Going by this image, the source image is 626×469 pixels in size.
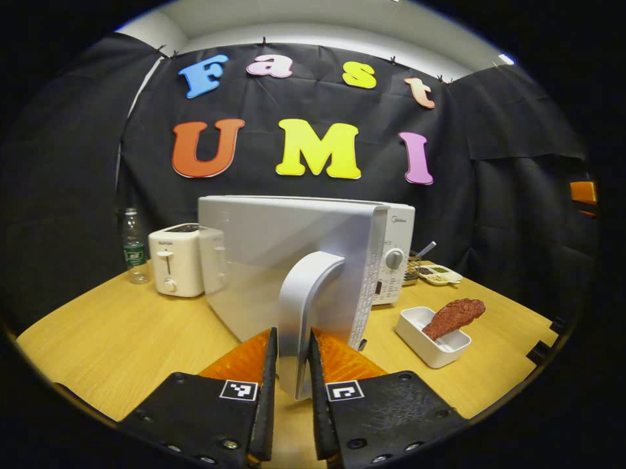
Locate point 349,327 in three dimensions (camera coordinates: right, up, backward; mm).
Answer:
(25, -70, -126)

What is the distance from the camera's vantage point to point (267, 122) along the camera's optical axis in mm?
718

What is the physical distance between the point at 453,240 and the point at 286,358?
1069 mm

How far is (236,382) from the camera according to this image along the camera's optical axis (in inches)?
2.41

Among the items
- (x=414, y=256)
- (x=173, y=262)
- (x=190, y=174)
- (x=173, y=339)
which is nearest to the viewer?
(x=173, y=339)

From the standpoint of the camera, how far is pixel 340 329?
0.13m

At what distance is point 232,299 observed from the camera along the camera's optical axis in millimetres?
222

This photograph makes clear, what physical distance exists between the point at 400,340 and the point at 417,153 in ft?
2.87

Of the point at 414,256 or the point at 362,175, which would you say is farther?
the point at 362,175

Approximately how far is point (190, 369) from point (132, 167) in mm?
847

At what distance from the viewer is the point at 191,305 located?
34.2cm

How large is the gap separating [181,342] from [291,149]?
776mm

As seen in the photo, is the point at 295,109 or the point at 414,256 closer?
the point at 414,256

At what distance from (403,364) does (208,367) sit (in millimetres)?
256

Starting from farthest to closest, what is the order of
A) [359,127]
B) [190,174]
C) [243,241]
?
[359,127] → [190,174] → [243,241]

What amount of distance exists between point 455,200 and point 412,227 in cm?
74.0

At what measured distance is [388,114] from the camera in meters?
0.78

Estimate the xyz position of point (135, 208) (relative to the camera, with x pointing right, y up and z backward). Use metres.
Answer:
(-0.703, 0.125, -0.605)

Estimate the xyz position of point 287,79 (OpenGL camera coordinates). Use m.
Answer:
(-0.094, 0.806, -0.697)

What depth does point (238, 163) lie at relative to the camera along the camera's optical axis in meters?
0.71

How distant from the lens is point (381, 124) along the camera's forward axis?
784 mm

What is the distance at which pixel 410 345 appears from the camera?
9.98 inches

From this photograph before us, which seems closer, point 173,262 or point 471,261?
point 173,262
